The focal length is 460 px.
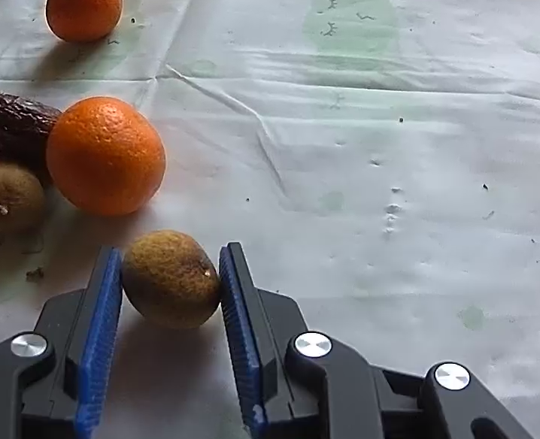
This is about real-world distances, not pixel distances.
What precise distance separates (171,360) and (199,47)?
13.5cm

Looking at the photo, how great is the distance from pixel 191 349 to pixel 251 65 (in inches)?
4.61

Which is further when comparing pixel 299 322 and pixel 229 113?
pixel 229 113

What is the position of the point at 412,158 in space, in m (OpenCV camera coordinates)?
(0.050, -0.019, 0.154)

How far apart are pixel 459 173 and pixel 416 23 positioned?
0.275 feet

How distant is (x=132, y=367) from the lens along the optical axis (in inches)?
4.86

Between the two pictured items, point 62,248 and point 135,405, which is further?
point 62,248

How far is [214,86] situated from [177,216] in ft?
0.202

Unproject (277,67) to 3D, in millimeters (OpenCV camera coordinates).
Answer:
(4, -62, 183)

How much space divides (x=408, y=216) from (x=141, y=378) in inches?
3.66

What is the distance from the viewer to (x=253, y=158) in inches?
6.28

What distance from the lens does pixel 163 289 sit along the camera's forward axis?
111 mm

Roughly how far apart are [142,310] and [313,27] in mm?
144

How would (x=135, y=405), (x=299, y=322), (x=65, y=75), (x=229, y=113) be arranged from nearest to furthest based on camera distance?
(x=299, y=322), (x=135, y=405), (x=229, y=113), (x=65, y=75)

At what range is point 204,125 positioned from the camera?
169mm

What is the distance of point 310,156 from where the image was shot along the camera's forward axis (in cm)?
15.8

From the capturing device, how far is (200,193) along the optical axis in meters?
0.153

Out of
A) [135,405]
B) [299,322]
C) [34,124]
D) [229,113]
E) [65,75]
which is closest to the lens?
[299,322]

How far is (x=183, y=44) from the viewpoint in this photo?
0.640 feet

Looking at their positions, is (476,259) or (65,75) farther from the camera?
(65,75)

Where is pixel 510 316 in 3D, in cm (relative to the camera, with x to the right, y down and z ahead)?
(7.2, 3.1, 12.3)

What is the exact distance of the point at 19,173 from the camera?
139 mm

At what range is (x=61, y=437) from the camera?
0.212ft
